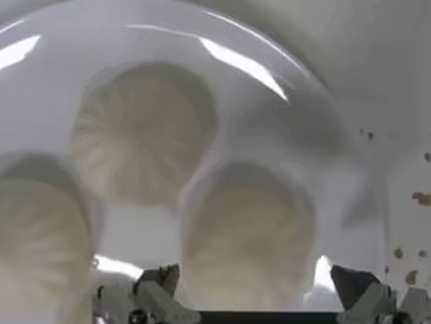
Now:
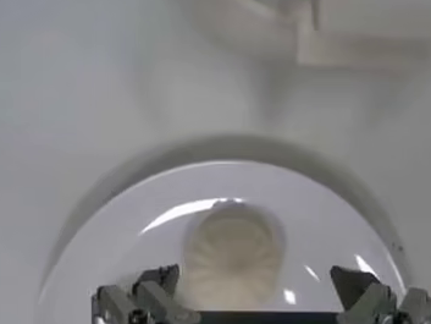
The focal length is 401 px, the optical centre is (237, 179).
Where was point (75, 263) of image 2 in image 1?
out of view
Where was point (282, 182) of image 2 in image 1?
[207, 32]
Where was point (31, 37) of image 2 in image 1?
out of view
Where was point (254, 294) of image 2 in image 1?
[172, 187]
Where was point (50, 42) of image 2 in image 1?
out of view
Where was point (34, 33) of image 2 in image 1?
out of view
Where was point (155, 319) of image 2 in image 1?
on the gripper
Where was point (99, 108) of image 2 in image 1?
out of view
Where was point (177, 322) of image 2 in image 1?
on the gripper
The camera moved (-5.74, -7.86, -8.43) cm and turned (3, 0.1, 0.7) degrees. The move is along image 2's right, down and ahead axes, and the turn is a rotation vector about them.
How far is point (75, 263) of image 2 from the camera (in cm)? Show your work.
In image 1: out of view, so can't triangulate
Estimated depth ≈ 31.8 cm
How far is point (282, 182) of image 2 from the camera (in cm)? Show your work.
In image 1: (207, 32)
Lens distortion: small
With the camera's turn undone = (207, 32) rotated by (-3, -0.1, -0.7) degrees = (205, 56)
Shift in y = 56 - 182 = -126 px
Pixels from centre = 56 - 179 = -123 px
Depth = (focal length * move down - pixels from centre * move ahead) / shift = (401 * (-7.86) - (-123) * (-8.43)) / (-126) = (-3151.86 - 1036.89) / (-126) = -4188.75 / (-126) = 33.2 cm
